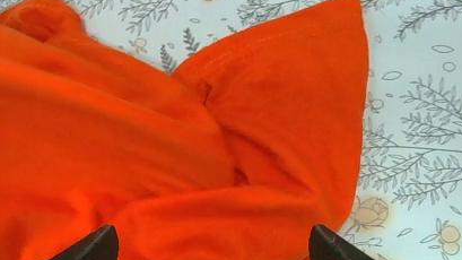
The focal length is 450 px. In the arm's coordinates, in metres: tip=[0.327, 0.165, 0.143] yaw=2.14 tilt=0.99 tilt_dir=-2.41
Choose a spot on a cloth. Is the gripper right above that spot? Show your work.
Cloth: pixel (10, 136)
Where the gripper would land: (259, 229)
Error right in the picture ≈ -0.142 m
Error up in the picture ≈ 0.054 m
Picture right, in the arm's axes = (cos(yaw), sin(yaw)) = (cos(2.14), sin(2.14)) = (-0.539, 0.842)
Picture up, in the arm's axes = (-sin(yaw), cos(yaw)) = (-0.842, -0.539)
Move = error right × picture right + error up × picture up = -0.142 × (-0.539, 0.842) + 0.054 × (-0.842, -0.539) = (0.031, -0.149) m
New position = tip + move = (0.327, 0.165) + (0.031, -0.149) = (0.358, 0.016) m
Distance to move = √(0.031² + (-0.149)²) = 0.152 m
Lined up (within 0.02 m)? 0.152 ≥ 0.02, so no
